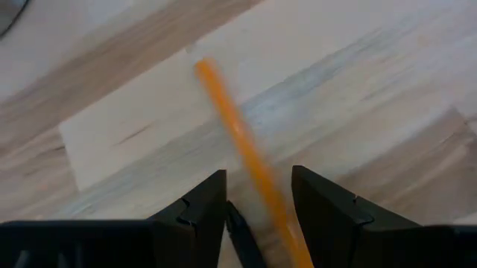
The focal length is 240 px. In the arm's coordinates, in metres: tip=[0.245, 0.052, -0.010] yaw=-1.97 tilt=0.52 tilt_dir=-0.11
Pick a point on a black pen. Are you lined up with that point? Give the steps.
Black pen: pixel (240, 231)
Spot straight below the gripper: (263, 177)
Offset right in the picture ≈ -0.011 m
Offset up in the picture ≈ -0.025 m
Picture right, in the arm's axes = (cos(yaw), sin(yaw)) = (cos(-1.97), sin(-1.97)) = (-0.389, -0.921)
Picture up, in the arm's axes = (-sin(yaw), cos(yaw)) = (0.921, -0.389)
Move = offset right × picture right + offset up × picture up = -0.011 × (-0.389, -0.921) + (-0.025) × (0.921, -0.389) = (-0.019, 0.020) m
New position = tip + move = (0.245, 0.052) + (-0.019, 0.020) = (0.226, 0.072) m
Distance to move = √((-0.019)² + 0.020²) = 0.028 m
Lined up (within 0.02 m)? 0.028 ≥ 0.02, so no
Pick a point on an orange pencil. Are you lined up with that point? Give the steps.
Orange pencil: pixel (238, 138)
Spot straight below the gripper: (263, 177)
Offset right in the picture ≈ -0.011 m
Offset up in the picture ≈ 0.019 m
Picture right, in the arm's axes = (cos(yaw), sin(yaw)) = (cos(-1.97), sin(-1.97)) = (-0.389, -0.921)
Picture up, in the arm's axes = (-sin(yaw), cos(yaw)) = (0.921, -0.389)
Move = offset right × picture right + offset up × picture up = -0.011 × (-0.389, -0.921) + 0.019 × (0.921, -0.389) = (0.022, 0.003) m
New position = tip + move = (0.245, 0.052) + (0.022, 0.003) = (0.267, 0.055) m
Distance to move = √(0.022² + 0.003²) = 0.022 m
Lined up (within 0.02 m)? 0.022 ≥ 0.02, so no
